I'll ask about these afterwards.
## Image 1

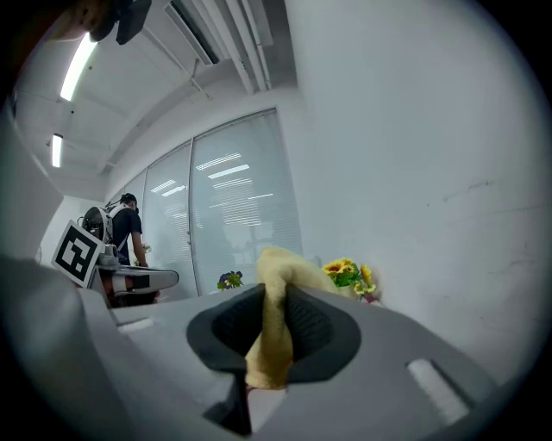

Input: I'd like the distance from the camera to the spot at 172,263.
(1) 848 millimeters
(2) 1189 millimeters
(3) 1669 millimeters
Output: 2
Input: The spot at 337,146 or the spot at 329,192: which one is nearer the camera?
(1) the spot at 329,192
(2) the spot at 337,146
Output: 2
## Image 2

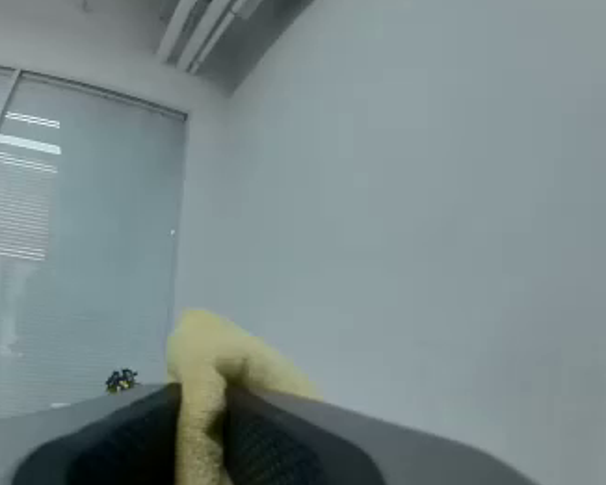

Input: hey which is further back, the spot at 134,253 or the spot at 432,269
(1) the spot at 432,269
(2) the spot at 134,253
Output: 2
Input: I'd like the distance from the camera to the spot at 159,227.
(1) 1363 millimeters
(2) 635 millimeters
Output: 1
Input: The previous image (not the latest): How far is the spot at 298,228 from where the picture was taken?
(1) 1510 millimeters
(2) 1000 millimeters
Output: 2
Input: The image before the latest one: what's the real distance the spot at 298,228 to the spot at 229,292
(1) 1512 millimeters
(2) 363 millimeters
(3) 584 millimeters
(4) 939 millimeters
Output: 4
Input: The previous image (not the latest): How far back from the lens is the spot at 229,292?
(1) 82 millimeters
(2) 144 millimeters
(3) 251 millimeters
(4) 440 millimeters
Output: 1
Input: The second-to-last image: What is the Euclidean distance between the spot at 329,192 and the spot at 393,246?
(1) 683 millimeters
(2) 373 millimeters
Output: 1
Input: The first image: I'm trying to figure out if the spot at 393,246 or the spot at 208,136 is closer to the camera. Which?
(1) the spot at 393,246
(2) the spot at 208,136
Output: 1
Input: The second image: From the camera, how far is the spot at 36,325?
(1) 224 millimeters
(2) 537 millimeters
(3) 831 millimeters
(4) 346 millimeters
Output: 3
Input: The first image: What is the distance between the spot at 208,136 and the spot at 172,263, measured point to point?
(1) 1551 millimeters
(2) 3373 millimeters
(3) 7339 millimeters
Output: 1
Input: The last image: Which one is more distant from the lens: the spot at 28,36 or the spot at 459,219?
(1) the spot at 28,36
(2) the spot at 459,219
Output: 1
